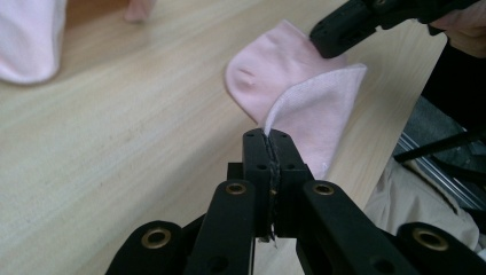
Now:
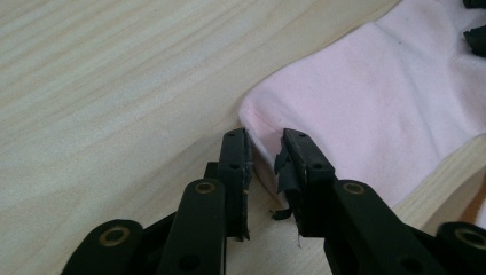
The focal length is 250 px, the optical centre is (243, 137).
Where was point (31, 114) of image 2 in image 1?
out of view
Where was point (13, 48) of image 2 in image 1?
out of view
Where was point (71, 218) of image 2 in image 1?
out of view
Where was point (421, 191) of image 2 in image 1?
[191, 106]
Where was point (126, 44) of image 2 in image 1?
out of view
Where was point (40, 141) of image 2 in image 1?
out of view
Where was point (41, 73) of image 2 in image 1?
out of view
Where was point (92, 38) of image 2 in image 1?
out of view
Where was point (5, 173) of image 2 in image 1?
out of view
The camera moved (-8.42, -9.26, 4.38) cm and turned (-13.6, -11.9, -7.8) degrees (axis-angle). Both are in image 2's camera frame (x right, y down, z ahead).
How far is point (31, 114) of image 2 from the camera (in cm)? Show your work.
Match in image 1: out of view, so can't triangulate
Depth by eye ≈ 10.4 cm
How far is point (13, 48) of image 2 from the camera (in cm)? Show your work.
Match in image 1: out of view, so can't triangulate
Depth by eye ≈ 10.8 cm
